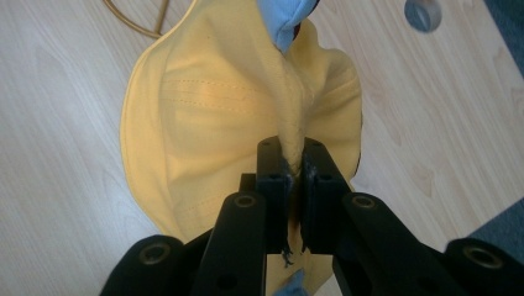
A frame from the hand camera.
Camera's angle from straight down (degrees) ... 10
